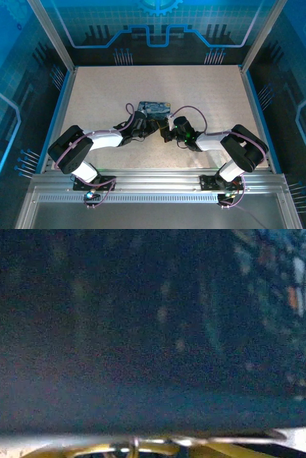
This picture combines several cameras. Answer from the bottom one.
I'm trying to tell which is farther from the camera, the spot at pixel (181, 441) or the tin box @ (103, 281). The spot at pixel (181, 441)
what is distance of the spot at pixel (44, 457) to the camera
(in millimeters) 82 mm
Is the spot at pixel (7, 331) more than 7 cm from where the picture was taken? Nope
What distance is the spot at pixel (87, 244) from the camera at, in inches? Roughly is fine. 2 in
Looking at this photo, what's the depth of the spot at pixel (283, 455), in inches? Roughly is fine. 5 in
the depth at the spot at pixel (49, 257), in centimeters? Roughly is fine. 4 cm
